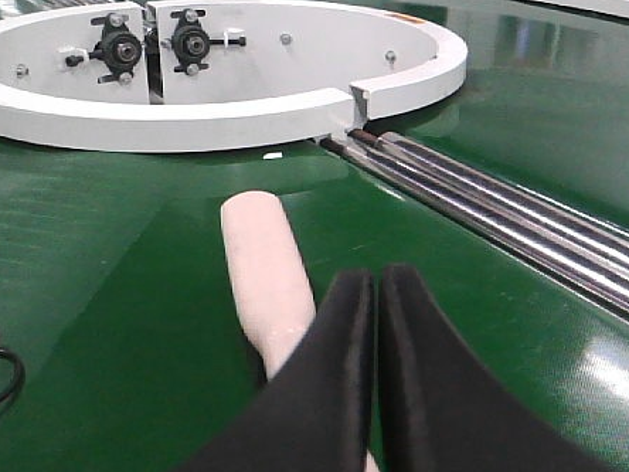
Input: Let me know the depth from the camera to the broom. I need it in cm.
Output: Maybe 35.6 cm.
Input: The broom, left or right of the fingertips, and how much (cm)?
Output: About 5.3 cm to the left, I think.
